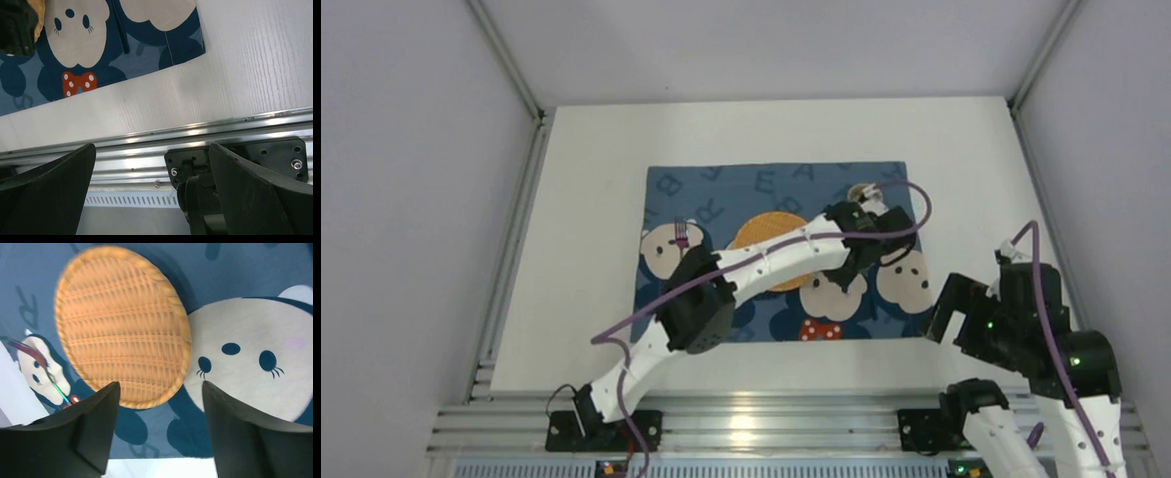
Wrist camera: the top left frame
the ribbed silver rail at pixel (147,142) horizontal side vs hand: Left.
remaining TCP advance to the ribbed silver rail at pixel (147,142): 10.5cm.
